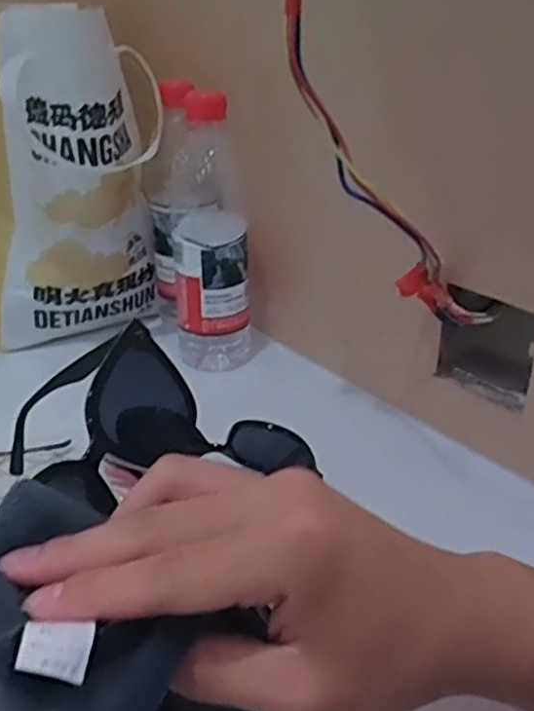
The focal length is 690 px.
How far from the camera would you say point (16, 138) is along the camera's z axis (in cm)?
57.0

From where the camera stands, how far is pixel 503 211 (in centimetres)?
37.8

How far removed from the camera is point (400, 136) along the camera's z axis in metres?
0.41

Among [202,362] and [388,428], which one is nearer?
[388,428]

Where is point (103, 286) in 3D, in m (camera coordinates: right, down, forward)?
(-0.149, -0.063, 0.637)

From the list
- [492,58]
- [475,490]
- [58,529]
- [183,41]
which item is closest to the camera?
[58,529]

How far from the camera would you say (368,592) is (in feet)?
0.71

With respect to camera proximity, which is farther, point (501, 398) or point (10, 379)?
point (10, 379)

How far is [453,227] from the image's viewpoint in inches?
16.55

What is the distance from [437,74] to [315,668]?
29.3 cm

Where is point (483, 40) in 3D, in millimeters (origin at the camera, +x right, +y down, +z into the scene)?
(100, -145, 316)

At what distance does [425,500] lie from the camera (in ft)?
1.61

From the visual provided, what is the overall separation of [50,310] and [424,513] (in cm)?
37.2

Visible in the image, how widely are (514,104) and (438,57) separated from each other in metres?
0.05

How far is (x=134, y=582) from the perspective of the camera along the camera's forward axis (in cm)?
21.8

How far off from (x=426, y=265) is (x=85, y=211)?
29.2 cm

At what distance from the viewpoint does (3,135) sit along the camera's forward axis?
1.919ft

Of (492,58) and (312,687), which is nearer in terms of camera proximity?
(312,687)

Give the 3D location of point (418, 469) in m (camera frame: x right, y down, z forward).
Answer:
(0.111, 0.084, 0.500)

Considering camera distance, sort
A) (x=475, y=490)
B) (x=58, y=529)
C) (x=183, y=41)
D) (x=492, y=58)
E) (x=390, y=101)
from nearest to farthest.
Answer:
(x=58, y=529), (x=492, y=58), (x=390, y=101), (x=475, y=490), (x=183, y=41)

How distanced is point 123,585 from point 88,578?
1.3 cm

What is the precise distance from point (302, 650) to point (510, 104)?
10.15 inches

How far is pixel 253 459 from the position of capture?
0.47 metres
